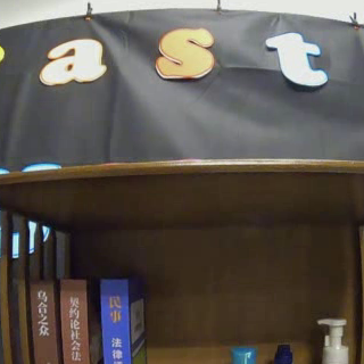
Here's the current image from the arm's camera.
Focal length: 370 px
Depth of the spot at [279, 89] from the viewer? 102.0 cm
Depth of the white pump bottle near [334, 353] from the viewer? 53.4 cm
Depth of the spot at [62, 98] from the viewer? 106.5 cm
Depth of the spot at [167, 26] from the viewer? 112.3 cm
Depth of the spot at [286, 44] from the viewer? 107.3 cm
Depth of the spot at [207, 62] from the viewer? 106.4 cm
